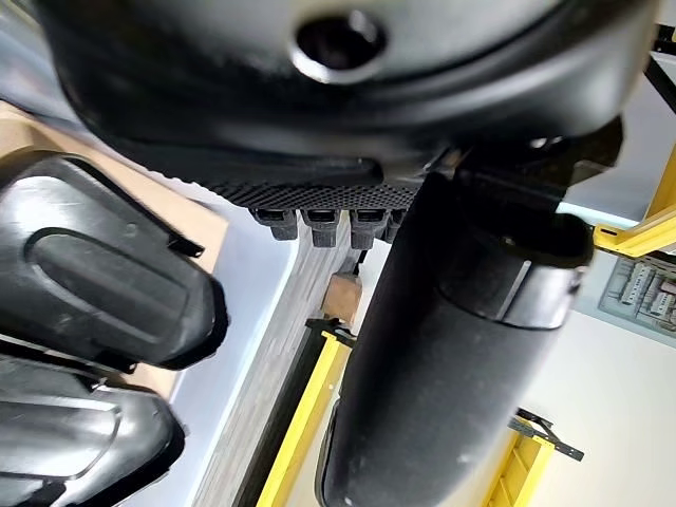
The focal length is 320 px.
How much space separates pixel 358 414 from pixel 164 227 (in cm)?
29.4

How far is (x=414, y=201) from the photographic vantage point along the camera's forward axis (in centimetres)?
6.1

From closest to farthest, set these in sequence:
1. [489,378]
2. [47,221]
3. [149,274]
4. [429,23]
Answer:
[429,23] < [489,378] < [47,221] < [149,274]

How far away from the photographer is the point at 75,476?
281 mm

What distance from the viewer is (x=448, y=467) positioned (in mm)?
72

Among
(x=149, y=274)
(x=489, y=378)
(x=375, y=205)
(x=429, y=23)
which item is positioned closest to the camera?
(x=429, y=23)

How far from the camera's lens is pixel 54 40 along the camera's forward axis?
0.141ft

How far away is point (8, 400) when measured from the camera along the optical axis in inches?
8.88

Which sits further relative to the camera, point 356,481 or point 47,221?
point 47,221

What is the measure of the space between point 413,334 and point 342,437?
0.04 m

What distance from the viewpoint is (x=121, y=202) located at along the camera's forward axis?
26.0 centimetres

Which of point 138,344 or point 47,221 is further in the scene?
point 138,344

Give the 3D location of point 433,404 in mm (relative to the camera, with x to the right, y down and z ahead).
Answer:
(16, 28, 65)

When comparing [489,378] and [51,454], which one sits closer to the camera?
[489,378]

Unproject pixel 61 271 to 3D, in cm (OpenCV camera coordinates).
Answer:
(-21.6, 0.5, 23.7)

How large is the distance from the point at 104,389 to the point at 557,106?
37.9 centimetres

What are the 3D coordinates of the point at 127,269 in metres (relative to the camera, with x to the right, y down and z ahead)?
(-0.196, 0.004, 0.279)

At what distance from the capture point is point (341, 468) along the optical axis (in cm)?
8.1

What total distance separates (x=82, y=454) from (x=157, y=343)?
108 mm

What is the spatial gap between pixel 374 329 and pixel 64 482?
1.216ft

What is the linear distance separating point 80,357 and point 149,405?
9.2cm

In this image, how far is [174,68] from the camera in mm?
45

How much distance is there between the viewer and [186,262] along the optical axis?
334 mm
